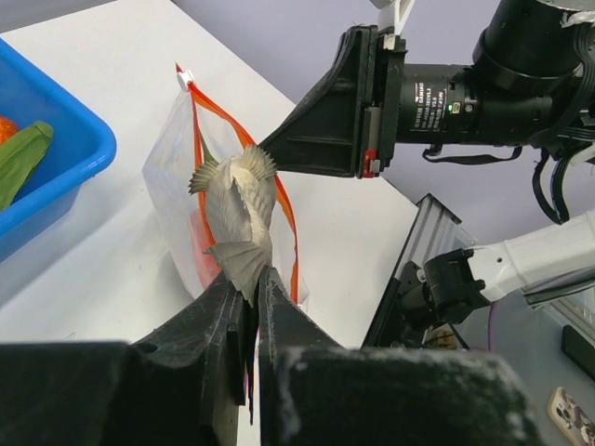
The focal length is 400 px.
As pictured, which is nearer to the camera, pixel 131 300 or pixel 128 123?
pixel 131 300

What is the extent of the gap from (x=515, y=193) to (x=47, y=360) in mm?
902

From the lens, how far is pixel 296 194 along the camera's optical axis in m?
0.687

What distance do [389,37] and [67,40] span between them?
1.906 ft

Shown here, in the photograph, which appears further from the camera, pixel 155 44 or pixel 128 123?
pixel 155 44

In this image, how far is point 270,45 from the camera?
31.88 inches

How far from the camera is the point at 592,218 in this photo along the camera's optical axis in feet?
1.607

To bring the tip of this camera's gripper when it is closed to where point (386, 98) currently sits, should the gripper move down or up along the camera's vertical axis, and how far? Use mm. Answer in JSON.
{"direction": "up", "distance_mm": 100}

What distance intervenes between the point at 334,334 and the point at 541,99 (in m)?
0.400

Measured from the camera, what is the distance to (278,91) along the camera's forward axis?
823 millimetres

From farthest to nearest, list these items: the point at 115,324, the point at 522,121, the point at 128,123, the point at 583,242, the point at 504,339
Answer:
the point at 504,339 → the point at 128,123 → the point at 583,242 → the point at 115,324 → the point at 522,121

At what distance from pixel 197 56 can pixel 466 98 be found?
60.8 cm

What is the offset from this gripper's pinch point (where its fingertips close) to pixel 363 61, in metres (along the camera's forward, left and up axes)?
(0.118, -0.059, 0.123)

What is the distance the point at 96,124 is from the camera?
15.94 inches

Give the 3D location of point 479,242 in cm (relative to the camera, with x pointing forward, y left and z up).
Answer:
(89.1, -38.7, -4.3)

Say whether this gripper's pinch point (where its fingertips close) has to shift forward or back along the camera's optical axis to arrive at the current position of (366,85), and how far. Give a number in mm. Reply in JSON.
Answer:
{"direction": "forward", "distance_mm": 124}

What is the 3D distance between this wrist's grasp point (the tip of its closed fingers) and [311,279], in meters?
0.467

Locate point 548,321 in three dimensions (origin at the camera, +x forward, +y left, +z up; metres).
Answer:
(0.860, -0.514, -0.204)

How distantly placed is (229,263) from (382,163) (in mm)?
185

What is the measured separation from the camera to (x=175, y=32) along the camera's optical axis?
0.753 meters

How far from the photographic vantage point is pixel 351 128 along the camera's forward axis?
292 mm

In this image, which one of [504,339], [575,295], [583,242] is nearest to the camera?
[583,242]

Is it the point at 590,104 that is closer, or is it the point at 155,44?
the point at 590,104

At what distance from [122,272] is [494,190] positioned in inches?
27.87

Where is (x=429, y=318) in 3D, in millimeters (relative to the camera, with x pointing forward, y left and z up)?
(621, -197, -144)

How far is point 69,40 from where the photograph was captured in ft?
2.015

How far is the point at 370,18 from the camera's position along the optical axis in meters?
0.707
